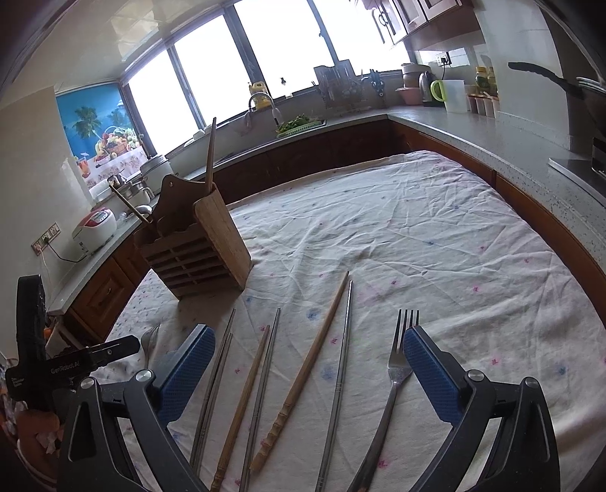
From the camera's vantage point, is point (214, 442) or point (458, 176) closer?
point (214, 442)

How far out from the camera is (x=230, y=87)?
5.101ft

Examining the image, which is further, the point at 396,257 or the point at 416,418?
the point at 396,257

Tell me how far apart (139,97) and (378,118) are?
7.826 feet

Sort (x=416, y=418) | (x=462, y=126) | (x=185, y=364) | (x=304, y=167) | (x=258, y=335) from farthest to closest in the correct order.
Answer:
(x=304, y=167), (x=462, y=126), (x=258, y=335), (x=416, y=418), (x=185, y=364)

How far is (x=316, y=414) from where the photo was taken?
0.16 metres

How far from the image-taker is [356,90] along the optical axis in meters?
1.23

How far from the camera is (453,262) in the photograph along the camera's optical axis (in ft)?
0.76

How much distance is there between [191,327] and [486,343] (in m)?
0.35

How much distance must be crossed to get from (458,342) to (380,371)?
73 millimetres

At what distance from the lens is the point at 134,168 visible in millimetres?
1655

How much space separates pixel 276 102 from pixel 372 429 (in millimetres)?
1900

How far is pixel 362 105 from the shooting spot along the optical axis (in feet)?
4.30

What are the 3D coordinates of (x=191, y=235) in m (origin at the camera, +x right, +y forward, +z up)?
(-0.147, 0.267, 0.031)

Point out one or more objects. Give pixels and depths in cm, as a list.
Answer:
- fork [394,379]: 16.3 cm

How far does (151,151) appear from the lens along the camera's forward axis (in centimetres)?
185.8

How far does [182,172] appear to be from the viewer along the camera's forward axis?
1.87 m

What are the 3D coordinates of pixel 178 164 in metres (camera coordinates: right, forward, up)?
(-1.232, 1.834, 0.903)
